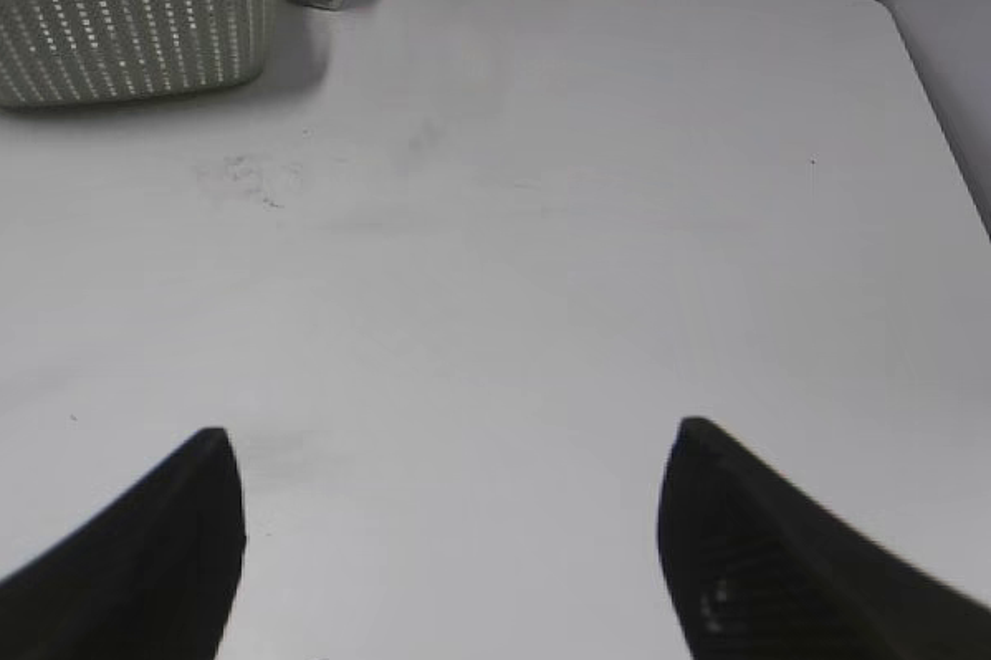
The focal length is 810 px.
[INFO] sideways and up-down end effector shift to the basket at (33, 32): Left by 0.225 meters, then up by 0.032 meters
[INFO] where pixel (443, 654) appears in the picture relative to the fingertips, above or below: Below
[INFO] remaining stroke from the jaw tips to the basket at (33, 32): 0.381 meters
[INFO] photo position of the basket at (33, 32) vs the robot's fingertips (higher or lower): Higher
